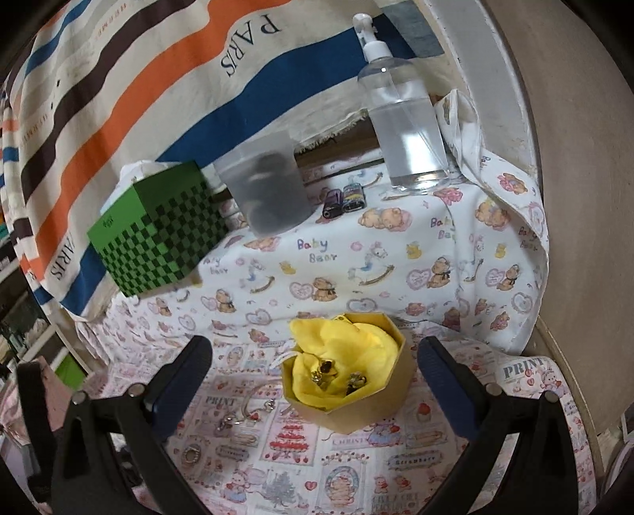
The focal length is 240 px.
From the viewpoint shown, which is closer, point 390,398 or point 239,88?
point 390,398

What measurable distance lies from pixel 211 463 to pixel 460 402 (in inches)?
9.82

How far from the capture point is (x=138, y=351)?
1.409ft

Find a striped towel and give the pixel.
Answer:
(118, 99)

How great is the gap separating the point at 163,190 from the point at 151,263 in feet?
0.309

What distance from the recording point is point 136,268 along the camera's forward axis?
10.68 inches

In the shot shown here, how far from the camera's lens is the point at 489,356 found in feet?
0.609

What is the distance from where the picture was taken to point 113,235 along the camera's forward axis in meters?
0.245

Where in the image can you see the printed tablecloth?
(396,467)

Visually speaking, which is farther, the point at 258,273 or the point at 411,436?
the point at 258,273

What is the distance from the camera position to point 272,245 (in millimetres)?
250

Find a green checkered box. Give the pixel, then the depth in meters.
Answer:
[159, 233], 0.235 meters

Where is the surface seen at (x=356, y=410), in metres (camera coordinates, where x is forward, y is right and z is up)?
(0.164, 0.031, -0.111)

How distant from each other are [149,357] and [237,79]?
52.3 cm

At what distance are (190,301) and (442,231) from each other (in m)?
0.330

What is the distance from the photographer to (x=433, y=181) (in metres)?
0.228

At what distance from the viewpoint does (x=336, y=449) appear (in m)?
0.166

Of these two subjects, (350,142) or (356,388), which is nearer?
(356,388)

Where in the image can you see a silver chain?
(246, 415)

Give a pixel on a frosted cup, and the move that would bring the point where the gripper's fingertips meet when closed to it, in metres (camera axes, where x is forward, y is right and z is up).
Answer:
(264,186), offset (0.111, -0.054, 0.121)

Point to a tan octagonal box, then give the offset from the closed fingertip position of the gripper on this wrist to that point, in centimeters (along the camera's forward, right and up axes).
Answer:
(348, 411), offset (3.4, 2.5, -7.5)

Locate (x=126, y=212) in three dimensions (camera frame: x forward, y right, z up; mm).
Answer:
(222, -228, 67)

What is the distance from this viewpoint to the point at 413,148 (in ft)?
0.709
